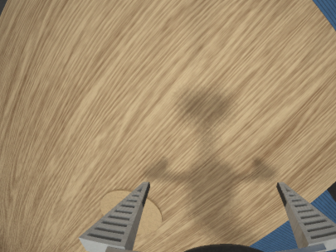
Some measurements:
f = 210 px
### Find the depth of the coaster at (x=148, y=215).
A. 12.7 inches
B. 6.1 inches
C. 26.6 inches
A

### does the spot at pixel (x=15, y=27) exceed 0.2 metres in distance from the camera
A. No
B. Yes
B

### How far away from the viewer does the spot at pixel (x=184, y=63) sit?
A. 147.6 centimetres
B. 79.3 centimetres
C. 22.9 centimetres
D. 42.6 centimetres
C

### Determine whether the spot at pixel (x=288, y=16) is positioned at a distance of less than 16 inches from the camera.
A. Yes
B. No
A

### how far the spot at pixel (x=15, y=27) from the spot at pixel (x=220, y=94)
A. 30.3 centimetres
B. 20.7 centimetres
A

